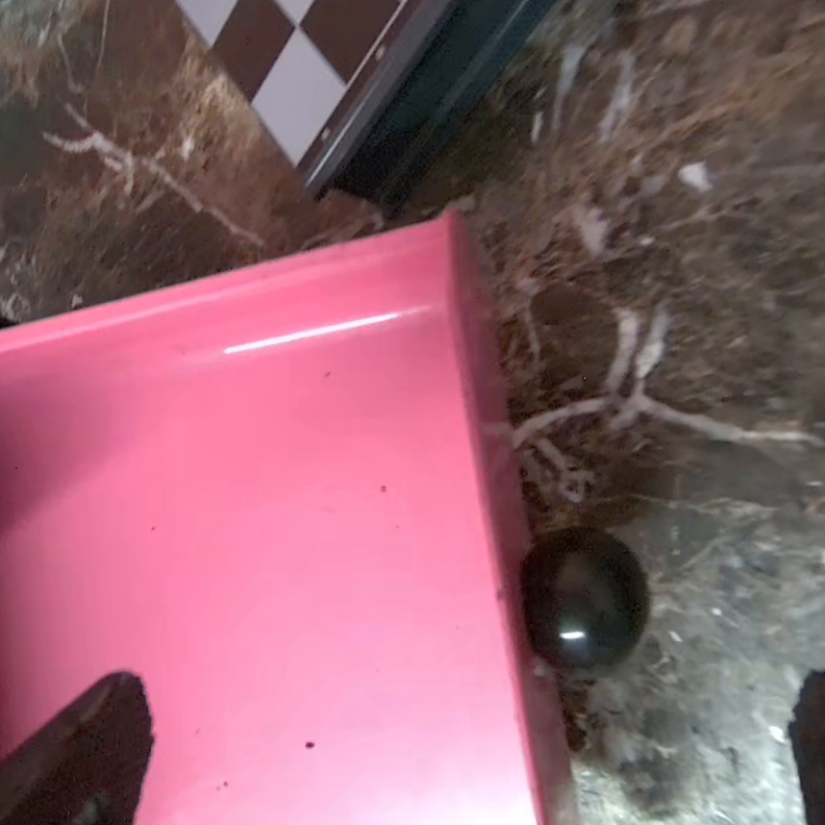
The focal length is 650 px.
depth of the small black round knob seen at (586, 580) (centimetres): 14.0
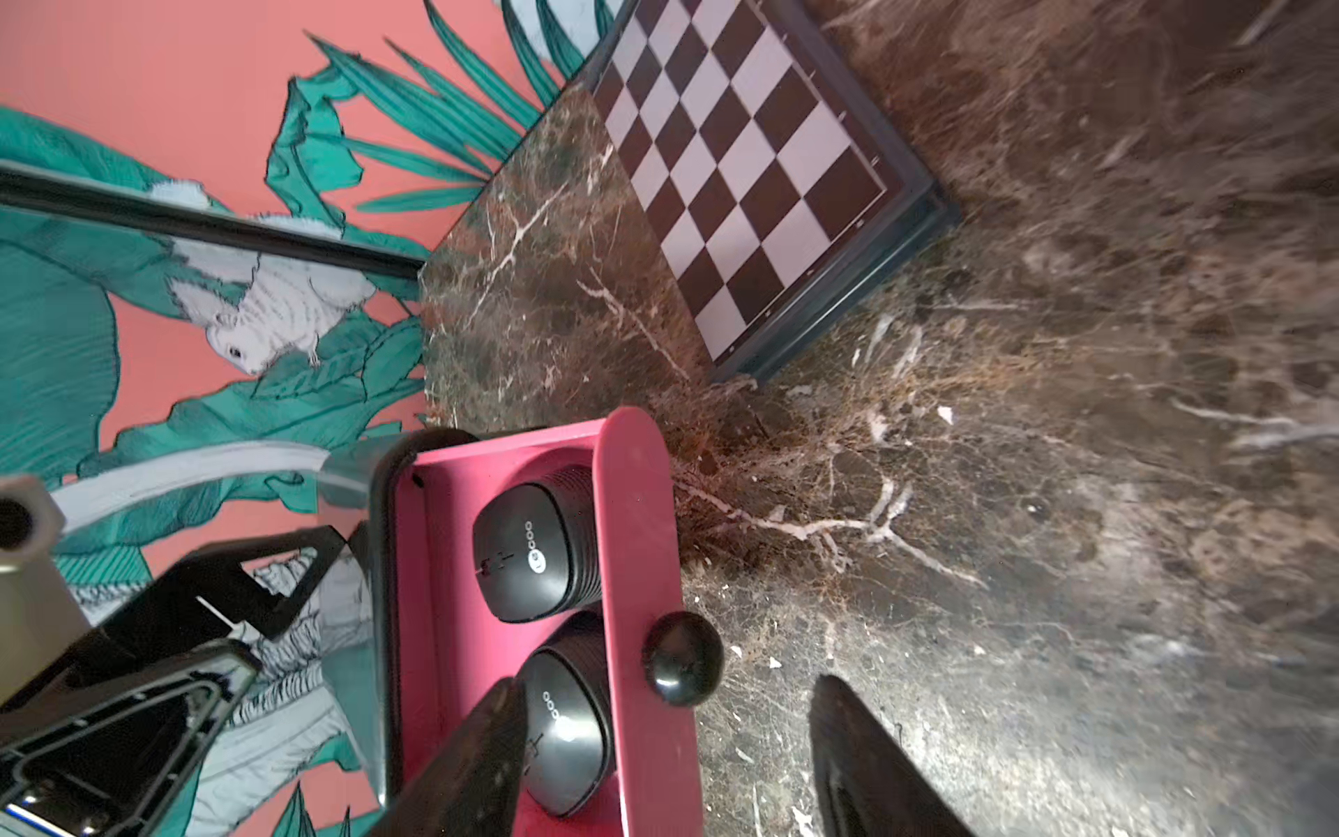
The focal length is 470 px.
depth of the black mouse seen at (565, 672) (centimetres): 19.0
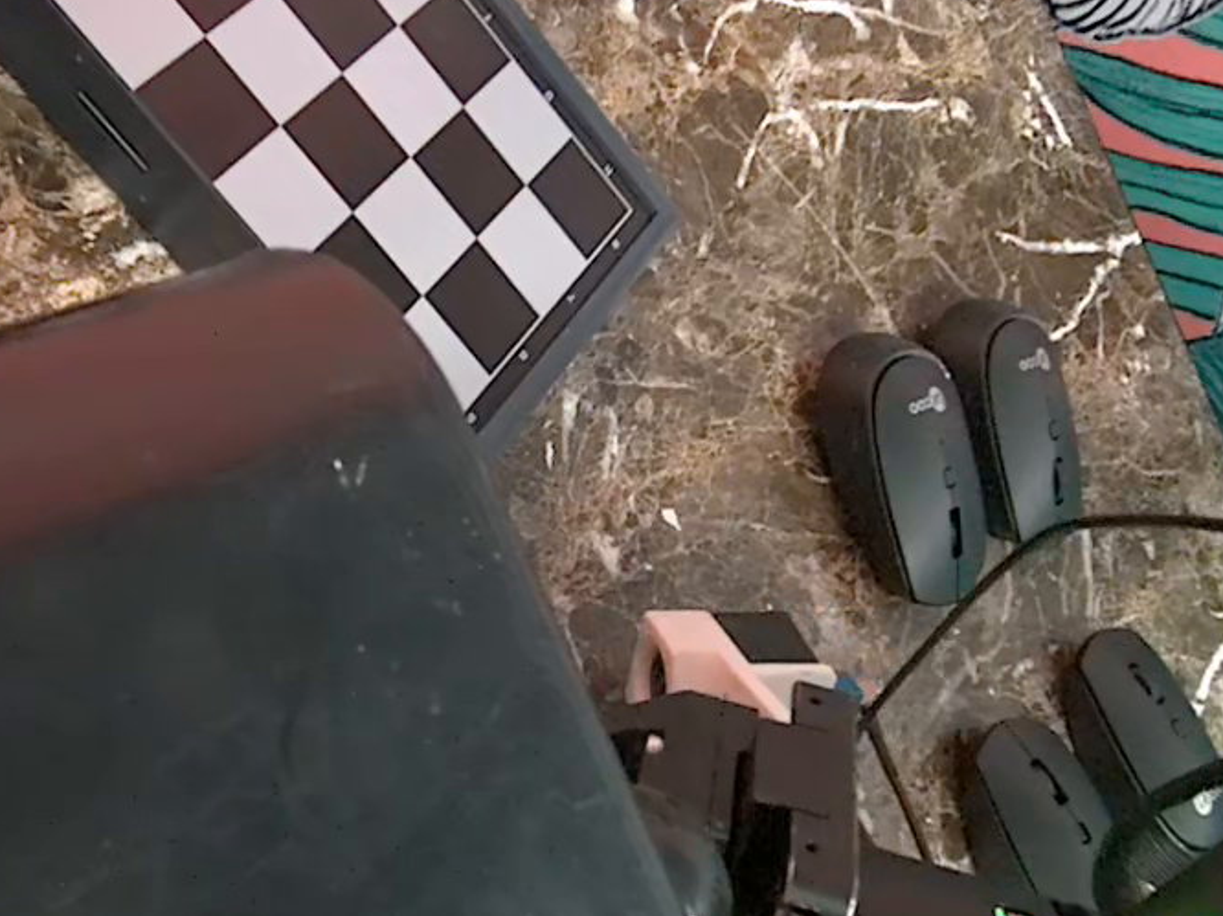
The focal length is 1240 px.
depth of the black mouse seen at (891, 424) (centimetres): 42.7
